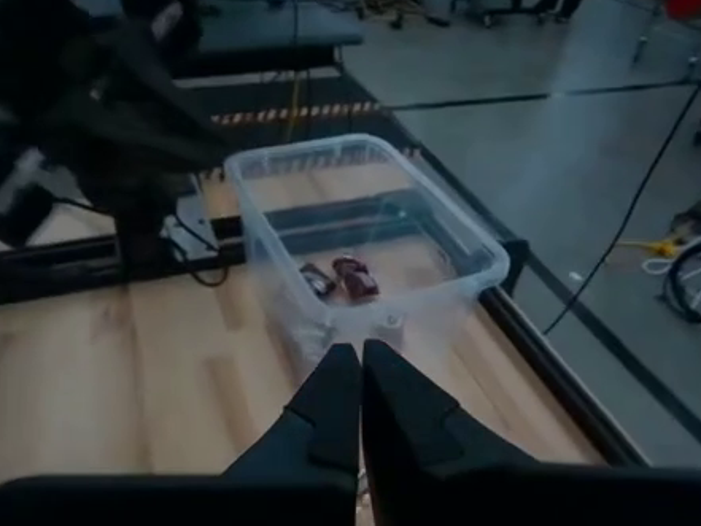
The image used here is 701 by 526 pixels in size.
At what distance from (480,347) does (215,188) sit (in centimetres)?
41.6

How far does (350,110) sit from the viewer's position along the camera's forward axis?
285.4cm

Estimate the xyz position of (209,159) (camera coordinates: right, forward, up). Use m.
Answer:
(-0.073, 0.262, 0.053)

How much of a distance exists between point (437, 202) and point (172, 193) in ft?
0.905

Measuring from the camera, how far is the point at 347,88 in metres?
3.091

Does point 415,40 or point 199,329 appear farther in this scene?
point 415,40

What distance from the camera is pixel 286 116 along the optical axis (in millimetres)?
2604

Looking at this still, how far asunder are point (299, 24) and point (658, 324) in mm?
1675

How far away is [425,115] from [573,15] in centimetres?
268.8

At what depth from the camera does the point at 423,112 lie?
9.881 feet

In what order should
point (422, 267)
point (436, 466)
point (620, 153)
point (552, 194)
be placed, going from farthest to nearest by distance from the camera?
point (620, 153) > point (552, 194) > point (422, 267) > point (436, 466)

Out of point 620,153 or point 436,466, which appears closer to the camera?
point 436,466

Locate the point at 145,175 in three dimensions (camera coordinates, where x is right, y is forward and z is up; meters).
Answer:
(-0.113, 0.276, 0.048)

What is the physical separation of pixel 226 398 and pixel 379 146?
0.308 metres

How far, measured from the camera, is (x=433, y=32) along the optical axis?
4065 mm

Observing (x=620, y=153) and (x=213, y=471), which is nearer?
(x=213, y=471)

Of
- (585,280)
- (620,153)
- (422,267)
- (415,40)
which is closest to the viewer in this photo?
(422,267)

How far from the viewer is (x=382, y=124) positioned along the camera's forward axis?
9.136 ft

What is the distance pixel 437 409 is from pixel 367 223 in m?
0.624

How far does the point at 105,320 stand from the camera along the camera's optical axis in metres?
0.524

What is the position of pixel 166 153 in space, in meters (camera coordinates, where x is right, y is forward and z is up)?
(-0.094, 0.257, 0.056)

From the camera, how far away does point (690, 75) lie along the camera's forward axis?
3861 millimetres

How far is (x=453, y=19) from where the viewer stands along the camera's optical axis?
4331 mm
